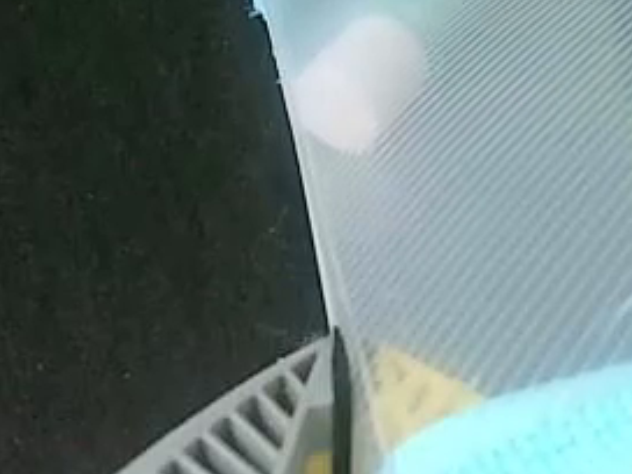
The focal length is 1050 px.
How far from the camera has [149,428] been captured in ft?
0.910

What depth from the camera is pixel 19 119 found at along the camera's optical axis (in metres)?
0.290

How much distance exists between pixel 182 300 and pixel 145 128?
1.81 inches

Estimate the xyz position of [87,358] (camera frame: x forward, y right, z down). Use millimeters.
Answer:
(282, -58, 31)

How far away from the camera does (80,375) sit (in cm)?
28.2

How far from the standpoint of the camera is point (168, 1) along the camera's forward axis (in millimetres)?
284

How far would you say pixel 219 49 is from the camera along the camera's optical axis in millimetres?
281

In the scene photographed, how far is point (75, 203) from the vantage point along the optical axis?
0.286m

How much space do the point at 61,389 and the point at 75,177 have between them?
54 mm

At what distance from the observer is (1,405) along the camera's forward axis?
0.287 meters

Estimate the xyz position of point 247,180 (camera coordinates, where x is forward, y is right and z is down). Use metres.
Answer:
(0.277, -0.017, -0.015)

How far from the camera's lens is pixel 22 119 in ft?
0.951

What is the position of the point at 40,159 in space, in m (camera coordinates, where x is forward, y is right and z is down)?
(0.288, -0.071, -0.020)

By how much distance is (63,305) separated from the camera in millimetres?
284

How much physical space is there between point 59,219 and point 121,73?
4.1 centimetres
